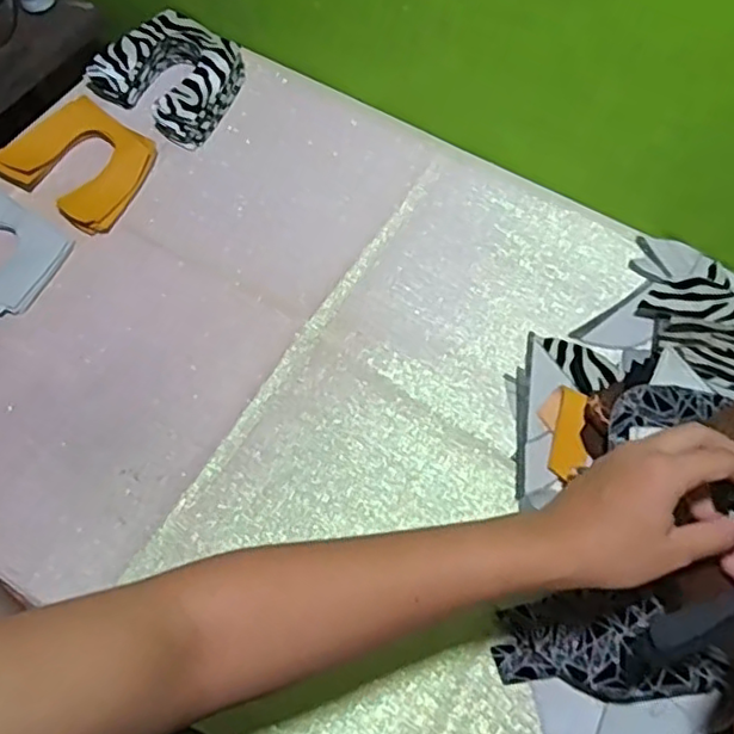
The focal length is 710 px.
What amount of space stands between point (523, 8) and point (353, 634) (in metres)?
0.53

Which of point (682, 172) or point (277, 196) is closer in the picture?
point (682, 172)

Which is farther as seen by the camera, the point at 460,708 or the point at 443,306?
the point at 443,306

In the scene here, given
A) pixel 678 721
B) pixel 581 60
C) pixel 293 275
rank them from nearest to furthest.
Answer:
pixel 678 721, pixel 581 60, pixel 293 275

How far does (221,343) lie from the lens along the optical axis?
674 millimetres

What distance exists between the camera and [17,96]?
0.83m

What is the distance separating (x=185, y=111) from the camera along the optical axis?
738 millimetres

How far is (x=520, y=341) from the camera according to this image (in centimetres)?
68.0

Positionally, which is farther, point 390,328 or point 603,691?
point 390,328

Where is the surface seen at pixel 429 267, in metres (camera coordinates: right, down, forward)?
(0.060, -0.102, 0.710)

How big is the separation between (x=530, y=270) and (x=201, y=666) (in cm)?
50.1

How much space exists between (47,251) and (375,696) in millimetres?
509

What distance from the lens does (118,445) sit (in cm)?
63.4

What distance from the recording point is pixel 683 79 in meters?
0.56

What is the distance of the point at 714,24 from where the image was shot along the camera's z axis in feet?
1.67

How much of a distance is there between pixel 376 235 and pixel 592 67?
0.837 ft

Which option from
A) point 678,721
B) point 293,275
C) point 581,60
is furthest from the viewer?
point 293,275

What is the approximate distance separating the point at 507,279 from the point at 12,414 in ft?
1.60

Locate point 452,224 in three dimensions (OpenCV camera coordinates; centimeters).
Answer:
(8.8, -15.0, 73.3)

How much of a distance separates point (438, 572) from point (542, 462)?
254mm

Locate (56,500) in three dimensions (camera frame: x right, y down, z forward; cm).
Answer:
(-27.0, 11.4, 61.6)

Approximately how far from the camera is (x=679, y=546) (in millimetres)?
418

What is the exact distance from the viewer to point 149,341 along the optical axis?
667 mm
